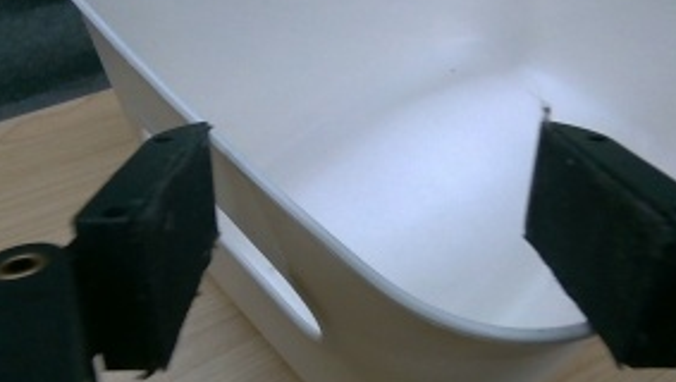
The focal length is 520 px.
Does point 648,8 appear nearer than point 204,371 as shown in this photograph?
No

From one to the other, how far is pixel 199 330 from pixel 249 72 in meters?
0.122

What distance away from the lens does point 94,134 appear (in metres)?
0.302

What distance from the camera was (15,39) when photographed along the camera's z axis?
55.63 inches

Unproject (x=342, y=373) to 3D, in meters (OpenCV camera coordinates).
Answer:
(0.001, 0.050, 0.145)

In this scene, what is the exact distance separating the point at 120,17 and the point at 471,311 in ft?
0.620

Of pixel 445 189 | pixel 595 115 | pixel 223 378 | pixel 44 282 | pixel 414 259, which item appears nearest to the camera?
pixel 44 282

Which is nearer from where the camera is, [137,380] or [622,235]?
[622,235]

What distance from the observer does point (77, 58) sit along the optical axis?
1374mm

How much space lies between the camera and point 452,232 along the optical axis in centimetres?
25.8

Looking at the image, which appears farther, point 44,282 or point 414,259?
point 414,259

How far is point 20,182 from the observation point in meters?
0.281

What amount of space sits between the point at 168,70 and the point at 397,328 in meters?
0.165

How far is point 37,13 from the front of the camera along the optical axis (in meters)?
1.486

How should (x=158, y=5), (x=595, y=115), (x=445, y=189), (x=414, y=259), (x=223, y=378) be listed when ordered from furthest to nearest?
(x=595, y=115) > (x=445, y=189) > (x=414, y=259) > (x=223, y=378) > (x=158, y=5)

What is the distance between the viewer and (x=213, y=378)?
22.2cm

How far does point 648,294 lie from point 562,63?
273mm

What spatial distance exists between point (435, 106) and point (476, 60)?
0.048 metres

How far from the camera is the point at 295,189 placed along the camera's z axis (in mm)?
269

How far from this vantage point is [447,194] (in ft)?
0.890

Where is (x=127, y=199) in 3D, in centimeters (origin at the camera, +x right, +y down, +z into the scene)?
(-3.1, 0.1, 7.7)

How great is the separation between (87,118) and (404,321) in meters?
0.280

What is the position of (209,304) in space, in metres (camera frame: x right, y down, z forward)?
(-0.059, 0.052, 0.241)
